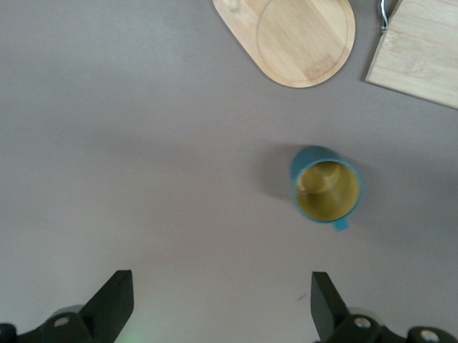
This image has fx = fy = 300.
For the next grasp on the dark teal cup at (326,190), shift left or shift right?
right
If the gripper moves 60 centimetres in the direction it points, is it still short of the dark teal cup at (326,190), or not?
Nope
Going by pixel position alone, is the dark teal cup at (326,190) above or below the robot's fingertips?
Above
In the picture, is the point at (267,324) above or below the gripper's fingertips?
Below
